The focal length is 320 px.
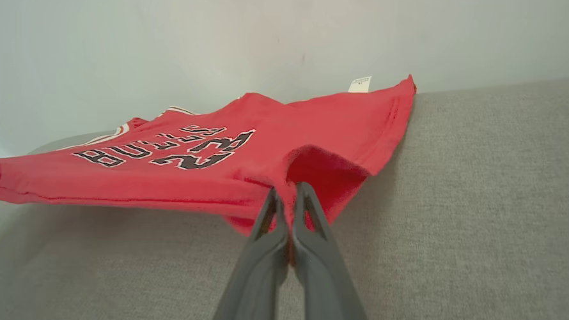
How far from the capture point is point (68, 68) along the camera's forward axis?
720mm

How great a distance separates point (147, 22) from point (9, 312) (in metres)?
0.49

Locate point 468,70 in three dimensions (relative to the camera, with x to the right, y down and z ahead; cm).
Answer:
(26.6, -13.0, 44.5)

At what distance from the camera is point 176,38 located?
0.58 m

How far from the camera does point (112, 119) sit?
2.545 ft

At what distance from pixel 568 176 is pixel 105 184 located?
0.954ft

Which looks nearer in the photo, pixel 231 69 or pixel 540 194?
pixel 540 194

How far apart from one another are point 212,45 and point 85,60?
12.44 inches

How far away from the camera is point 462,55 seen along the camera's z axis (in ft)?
1.44

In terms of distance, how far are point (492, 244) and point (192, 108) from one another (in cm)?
61.3

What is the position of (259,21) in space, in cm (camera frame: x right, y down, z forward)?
(-3.8, -21.7, 51.0)

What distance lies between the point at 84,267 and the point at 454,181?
30.0 cm

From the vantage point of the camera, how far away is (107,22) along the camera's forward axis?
61.0cm

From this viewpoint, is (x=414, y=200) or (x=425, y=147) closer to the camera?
(x=414, y=200)

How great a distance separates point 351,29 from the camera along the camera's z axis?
47.1cm

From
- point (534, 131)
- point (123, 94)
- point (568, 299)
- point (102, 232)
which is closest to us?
point (568, 299)

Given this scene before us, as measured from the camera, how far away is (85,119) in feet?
2.67

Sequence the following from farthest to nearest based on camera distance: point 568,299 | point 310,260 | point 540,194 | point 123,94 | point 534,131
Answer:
point 123,94, point 534,131, point 540,194, point 568,299, point 310,260

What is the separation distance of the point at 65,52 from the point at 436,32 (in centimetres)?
72.1

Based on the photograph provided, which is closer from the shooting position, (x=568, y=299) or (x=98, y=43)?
(x=568, y=299)

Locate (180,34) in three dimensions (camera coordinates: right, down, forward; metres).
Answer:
(-0.180, -0.218, 0.572)

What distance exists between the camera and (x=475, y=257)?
0.16m

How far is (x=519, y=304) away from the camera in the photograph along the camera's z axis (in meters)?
0.14
